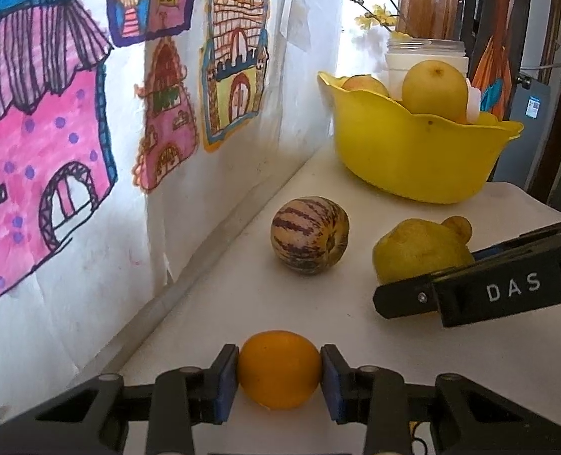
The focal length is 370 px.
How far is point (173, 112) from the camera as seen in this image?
0.14 metres

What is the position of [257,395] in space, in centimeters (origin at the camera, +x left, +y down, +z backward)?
(0.9, 6.3, -13.1)

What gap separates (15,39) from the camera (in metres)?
0.07

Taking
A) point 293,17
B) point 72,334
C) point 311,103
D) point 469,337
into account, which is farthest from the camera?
point 311,103

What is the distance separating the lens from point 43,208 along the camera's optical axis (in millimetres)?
91

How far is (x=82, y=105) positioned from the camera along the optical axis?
9.6cm

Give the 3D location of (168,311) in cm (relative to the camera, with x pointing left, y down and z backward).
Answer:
(6.0, 4.4, -18.8)

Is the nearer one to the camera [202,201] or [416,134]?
[202,201]

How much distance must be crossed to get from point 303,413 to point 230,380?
1.83 inches

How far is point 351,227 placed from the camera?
292 millimetres

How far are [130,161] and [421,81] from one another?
229mm

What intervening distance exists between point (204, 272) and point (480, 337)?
0.575 ft

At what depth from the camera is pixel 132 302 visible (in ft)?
0.45

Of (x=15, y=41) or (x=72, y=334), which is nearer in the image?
(x=15, y=41)

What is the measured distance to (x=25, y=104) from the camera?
0.08 meters

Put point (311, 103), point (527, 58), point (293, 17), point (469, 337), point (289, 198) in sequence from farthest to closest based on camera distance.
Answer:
point (527, 58) > point (311, 103) > point (289, 198) > point (293, 17) > point (469, 337)

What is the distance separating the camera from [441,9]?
381 mm

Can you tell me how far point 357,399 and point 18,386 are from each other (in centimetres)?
10.1

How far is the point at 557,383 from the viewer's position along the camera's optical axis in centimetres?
16.5

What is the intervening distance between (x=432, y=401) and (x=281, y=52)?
0.800ft

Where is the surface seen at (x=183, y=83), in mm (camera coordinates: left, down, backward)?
(40, -61, -146)

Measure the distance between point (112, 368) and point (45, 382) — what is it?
0.180 ft

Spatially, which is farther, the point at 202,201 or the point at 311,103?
the point at 311,103
